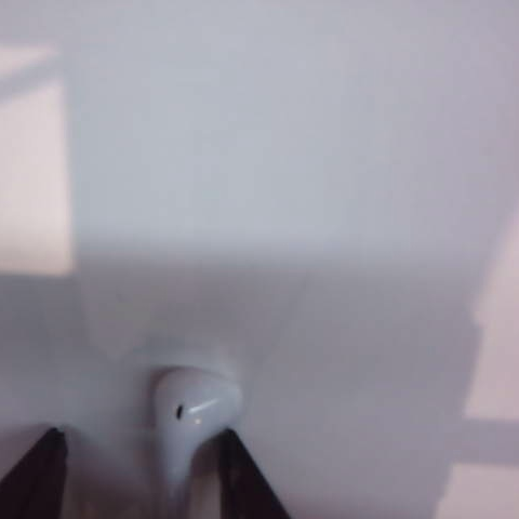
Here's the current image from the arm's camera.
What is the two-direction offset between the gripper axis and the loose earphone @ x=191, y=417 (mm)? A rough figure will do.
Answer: right 9, up 10
